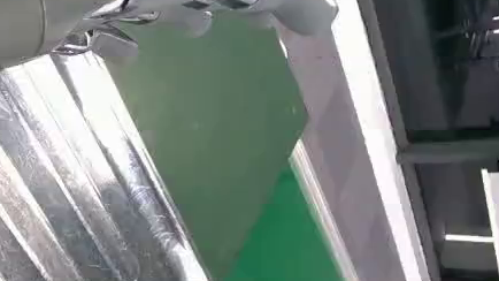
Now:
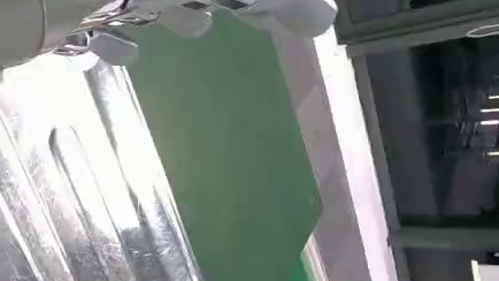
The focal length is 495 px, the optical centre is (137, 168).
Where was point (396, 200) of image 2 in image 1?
[403, 117]
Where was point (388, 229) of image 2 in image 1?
[396, 147]
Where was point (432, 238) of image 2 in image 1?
[442, 153]
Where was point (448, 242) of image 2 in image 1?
[459, 154]
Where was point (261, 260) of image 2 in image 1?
[242, 171]
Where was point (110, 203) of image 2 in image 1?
[53, 105]
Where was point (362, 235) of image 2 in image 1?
[371, 156]
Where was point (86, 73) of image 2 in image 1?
out of view
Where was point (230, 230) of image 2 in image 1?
[205, 141]
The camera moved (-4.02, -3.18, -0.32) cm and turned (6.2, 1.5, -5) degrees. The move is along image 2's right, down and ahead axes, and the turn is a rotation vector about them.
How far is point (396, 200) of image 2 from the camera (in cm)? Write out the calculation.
Match in image 1: (403, 117)
Lens distortion: small
Corrected for the turn = (403, 117) rotated by (-6.2, -1.5, 5) degrees = (387, 193)
Parallax in x = 387 − 396 = -9 px, too small to triangulate
Depth ≈ 243.8 cm
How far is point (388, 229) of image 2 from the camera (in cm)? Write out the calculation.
Match in image 1: (396, 147)
Lens distortion: small
Corrected for the turn = (396, 147) rotated by (-6.2, -1.5, 5) degrees = (379, 222)
Parallax in x = 379 − 388 = -9 px, too small to triangulate
Depth ≈ 239.4 cm
